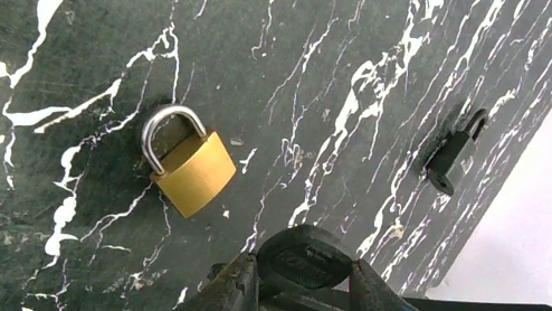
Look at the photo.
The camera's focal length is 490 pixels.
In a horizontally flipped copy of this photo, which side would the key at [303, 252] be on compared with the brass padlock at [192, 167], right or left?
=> Left
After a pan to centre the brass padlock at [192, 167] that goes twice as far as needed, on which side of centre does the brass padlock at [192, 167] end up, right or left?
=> Right
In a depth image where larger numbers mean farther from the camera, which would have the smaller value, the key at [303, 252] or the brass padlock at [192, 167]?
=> The key
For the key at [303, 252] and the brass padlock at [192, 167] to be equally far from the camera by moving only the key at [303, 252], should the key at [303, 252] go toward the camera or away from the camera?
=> Away from the camera
